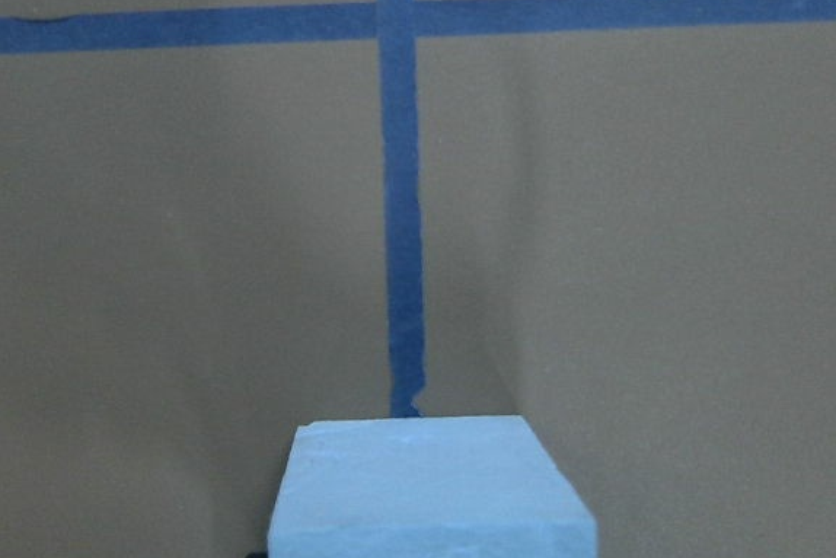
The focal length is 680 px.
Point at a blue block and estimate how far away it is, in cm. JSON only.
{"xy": [453, 488], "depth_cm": 13.3}
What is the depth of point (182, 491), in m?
0.183
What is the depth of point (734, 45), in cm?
18.2
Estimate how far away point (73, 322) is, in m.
0.183
